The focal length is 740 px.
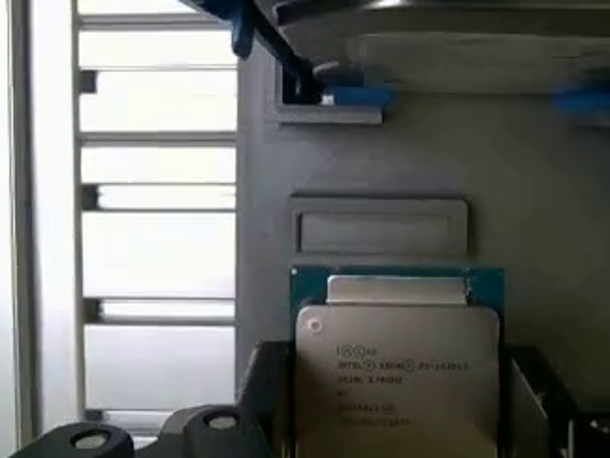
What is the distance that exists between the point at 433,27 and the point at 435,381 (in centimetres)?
6.7

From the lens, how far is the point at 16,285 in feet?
0.87

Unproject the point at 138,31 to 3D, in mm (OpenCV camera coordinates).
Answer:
(-57, -68, 251)

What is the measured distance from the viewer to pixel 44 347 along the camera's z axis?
0.884 ft

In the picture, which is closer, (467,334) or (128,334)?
(467,334)

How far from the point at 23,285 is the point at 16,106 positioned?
2.47 inches

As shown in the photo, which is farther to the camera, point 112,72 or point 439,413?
point 112,72

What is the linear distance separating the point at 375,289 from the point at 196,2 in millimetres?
69

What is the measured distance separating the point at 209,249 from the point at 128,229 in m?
0.03

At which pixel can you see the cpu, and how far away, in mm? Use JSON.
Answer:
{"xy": [398, 394], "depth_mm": 143}

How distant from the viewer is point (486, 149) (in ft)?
0.78

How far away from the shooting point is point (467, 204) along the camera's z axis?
0.24m

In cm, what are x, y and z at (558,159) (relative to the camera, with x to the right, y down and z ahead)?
(8.2, -2.3, 23.6)

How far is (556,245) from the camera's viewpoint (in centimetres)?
24.0

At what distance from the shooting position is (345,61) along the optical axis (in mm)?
157

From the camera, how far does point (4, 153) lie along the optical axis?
10.17 inches

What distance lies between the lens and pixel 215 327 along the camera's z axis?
0.26m
